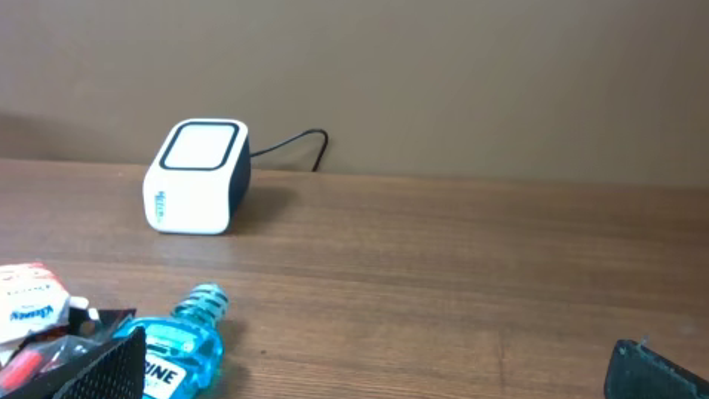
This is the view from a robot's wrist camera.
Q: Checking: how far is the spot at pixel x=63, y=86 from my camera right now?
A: 64.7cm.
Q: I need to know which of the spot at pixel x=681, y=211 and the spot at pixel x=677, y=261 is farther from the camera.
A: The spot at pixel x=681, y=211.
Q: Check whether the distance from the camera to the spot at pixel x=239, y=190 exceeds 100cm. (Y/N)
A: N.
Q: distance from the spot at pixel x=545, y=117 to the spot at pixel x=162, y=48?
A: 48.0cm.
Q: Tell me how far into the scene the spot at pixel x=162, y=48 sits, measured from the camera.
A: 60.2cm.
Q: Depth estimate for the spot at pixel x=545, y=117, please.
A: 57.0cm.
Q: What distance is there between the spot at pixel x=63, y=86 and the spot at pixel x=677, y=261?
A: 75.1cm.
